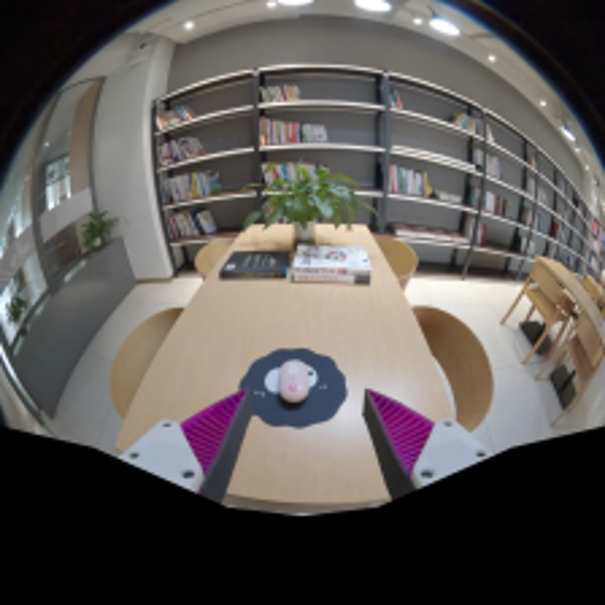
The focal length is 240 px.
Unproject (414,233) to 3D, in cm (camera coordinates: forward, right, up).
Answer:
(209.0, 110.3, 67.4)

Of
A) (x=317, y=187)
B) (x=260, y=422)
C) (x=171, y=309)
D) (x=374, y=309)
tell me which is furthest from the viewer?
(x=317, y=187)

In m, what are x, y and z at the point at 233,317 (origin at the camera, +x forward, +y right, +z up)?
(0.655, -0.198, -0.044)

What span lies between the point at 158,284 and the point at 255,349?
8.066 ft

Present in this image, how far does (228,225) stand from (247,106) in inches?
52.50

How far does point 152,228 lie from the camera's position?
203.9cm

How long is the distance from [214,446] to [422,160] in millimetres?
2642

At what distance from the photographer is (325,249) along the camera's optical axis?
0.894m

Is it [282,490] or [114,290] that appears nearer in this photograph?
[282,490]

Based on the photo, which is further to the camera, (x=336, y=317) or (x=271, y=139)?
(x=271, y=139)

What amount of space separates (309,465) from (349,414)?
12.9 centimetres

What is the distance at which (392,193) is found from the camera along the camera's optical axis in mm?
1968

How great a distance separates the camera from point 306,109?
1633 mm

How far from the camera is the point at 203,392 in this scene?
1.462 ft

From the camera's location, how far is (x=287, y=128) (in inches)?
65.82

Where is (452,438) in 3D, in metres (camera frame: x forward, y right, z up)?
(0.077, 0.068, -0.063)

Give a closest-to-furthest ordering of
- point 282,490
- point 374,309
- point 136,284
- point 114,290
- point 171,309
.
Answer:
point 282,490 < point 374,309 < point 171,309 < point 114,290 < point 136,284

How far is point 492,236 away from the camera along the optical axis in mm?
2206

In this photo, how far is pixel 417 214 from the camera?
2260mm

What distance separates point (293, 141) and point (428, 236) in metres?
1.583

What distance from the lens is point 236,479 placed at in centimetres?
29.9

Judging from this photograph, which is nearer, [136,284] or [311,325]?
[311,325]

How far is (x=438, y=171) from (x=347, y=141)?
40.25 inches
